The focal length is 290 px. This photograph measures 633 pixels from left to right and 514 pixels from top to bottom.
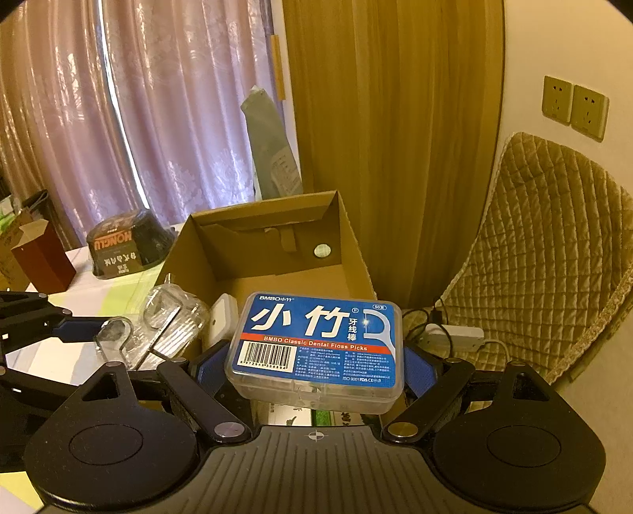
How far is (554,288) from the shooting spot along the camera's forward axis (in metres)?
0.41

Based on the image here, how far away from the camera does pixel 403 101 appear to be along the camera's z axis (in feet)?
1.69

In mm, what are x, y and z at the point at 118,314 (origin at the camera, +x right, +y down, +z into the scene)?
(-334, 71, 418)

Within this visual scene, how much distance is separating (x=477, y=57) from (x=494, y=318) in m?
0.61

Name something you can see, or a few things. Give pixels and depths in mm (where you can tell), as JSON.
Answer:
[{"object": "dark red box", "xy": [43, 261]}, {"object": "bagged rack", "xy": [166, 332], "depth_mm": 165}, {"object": "power strip", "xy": [454, 335], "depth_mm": 632}, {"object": "quilted chair", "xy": [545, 253], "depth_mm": 439}]

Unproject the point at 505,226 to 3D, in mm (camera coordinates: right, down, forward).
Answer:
(419, -102, 553)

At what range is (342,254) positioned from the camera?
428 mm

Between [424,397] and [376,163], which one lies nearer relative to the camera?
[424,397]

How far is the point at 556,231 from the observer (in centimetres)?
40.3

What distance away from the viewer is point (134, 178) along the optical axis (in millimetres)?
1262

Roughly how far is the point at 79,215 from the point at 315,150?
154.6cm

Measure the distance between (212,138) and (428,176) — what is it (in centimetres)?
105.6

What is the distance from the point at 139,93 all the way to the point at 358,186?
119.6cm

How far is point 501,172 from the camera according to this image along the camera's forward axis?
20.68 inches

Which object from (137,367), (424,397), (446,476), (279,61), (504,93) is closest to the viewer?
(446,476)

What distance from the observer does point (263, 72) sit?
1.05 metres

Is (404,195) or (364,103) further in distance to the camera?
(404,195)

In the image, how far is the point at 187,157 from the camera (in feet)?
4.23
